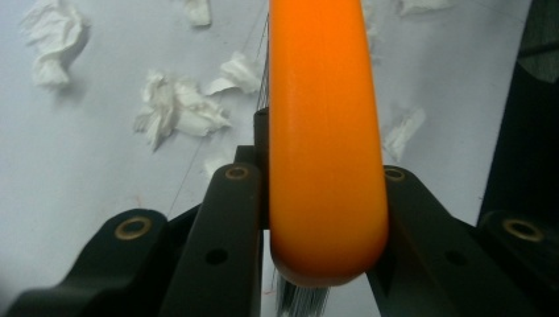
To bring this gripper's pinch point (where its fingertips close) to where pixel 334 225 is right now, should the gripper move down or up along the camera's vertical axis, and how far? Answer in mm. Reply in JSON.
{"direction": "down", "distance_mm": 20}

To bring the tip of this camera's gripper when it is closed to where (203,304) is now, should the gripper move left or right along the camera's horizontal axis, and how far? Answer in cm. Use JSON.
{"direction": "left", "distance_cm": 1.7}

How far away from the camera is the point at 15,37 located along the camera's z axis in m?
0.200

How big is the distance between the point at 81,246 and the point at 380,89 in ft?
0.761

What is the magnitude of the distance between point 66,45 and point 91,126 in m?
0.058

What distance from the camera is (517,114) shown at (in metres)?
0.228

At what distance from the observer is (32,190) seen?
0.607 ft

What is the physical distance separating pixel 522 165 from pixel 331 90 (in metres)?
0.229

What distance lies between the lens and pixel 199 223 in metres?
0.064

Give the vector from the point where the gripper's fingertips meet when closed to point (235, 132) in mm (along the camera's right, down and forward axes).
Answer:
(-36, -13, 92)

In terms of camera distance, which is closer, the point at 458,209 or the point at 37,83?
the point at 37,83

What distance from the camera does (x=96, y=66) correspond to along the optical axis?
0.660ft

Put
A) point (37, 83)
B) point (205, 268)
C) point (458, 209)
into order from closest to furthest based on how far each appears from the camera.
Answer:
point (205, 268), point (37, 83), point (458, 209)

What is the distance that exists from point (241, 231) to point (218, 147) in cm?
14.1

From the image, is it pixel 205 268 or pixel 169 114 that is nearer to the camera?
pixel 205 268

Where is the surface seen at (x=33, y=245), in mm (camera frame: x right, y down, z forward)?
(-156, 55, 180)

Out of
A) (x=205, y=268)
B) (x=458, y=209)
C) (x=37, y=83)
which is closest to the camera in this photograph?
(x=205, y=268)

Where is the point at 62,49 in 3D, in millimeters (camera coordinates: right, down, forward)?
(-148, -74, 193)

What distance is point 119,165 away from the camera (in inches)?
7.54

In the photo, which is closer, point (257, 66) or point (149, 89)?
point (149, 89)

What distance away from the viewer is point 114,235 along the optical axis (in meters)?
0.062

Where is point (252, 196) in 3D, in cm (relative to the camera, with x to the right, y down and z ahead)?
(-0.7, 1.0, 7.5)

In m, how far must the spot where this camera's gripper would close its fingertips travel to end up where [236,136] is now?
0.099

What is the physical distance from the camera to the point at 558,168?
0.225 meters

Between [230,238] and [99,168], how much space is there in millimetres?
171

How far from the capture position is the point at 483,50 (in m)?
0.226

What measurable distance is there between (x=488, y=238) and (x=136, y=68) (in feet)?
0.722
